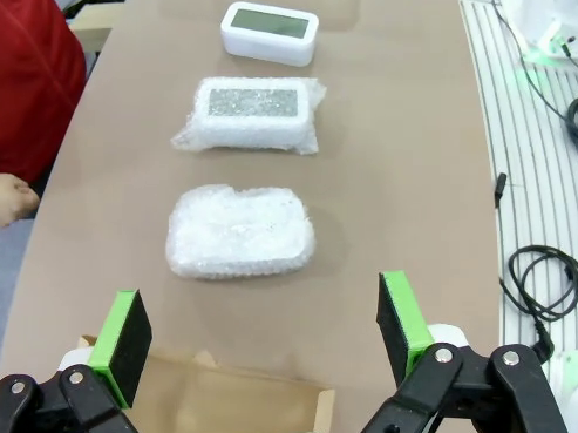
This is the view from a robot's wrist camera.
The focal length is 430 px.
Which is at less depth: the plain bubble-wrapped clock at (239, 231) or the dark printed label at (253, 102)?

the plain bubble-wrapped clock

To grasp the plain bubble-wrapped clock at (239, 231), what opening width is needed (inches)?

roughly 3.5 inches

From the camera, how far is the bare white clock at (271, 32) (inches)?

roughly 22.9 inches

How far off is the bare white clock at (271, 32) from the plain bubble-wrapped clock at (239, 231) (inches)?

roughly 11.9 inches

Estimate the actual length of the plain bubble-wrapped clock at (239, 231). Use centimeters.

roughly 15.2 centimeters

